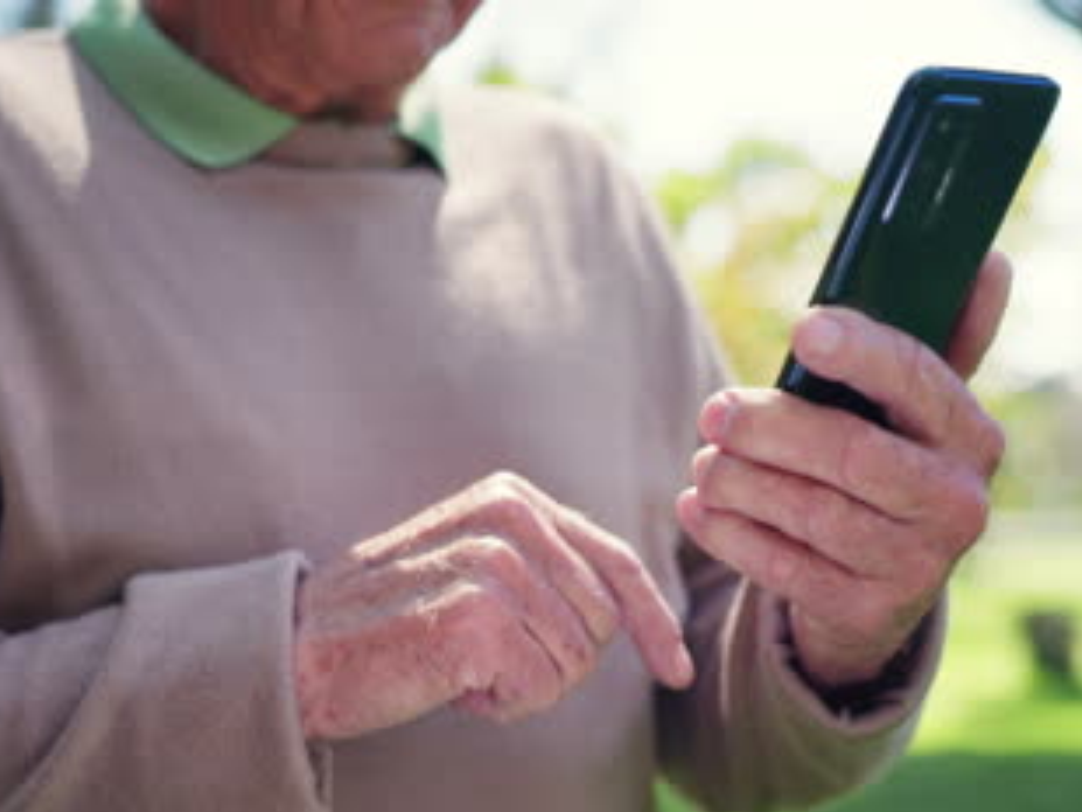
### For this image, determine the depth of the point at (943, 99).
90.5 cm

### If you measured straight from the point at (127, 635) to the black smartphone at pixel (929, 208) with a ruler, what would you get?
35.3 cm

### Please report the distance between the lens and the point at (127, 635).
92.6 cm

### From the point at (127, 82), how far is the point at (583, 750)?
37.7 cm

